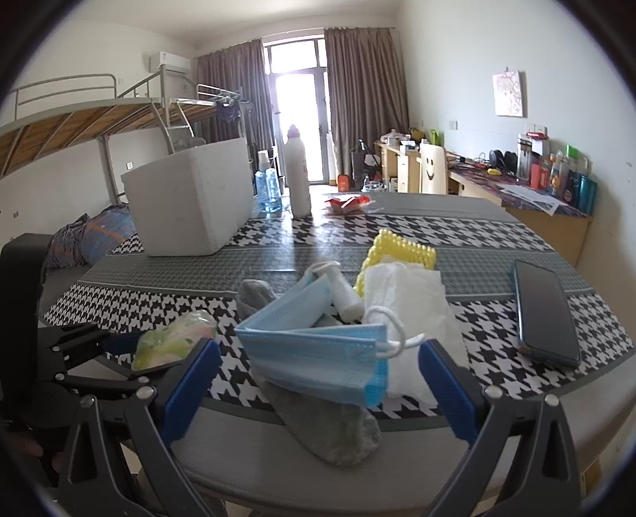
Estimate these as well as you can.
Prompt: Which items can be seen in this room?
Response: The items in view include a face mask, a grey sock, a phone, a yellow bumpy item, a white box, bottles, a loft bed, curtains, a desk and a chair.

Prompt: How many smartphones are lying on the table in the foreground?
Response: There is one smartphone on the table.

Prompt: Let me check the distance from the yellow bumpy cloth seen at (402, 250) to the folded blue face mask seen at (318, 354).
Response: Best guess: 16.5 centimeters.

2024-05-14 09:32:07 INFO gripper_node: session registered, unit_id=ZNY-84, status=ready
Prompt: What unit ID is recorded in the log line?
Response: ZNY-84

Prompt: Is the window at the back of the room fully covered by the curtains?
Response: No, the curtains are drawn apart and daylight is coming through.

